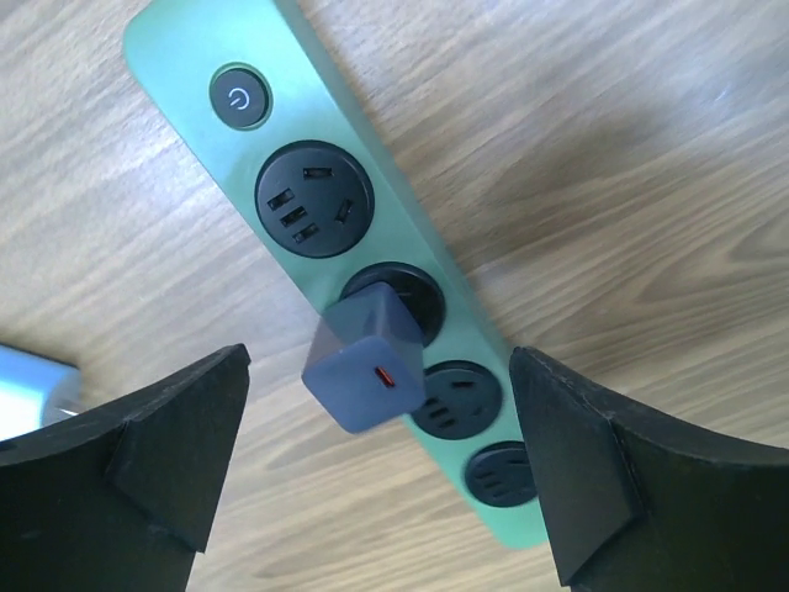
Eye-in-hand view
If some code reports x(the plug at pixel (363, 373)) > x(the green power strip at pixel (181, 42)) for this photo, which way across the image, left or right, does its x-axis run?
right
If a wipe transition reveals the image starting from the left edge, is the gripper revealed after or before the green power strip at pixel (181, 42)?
after
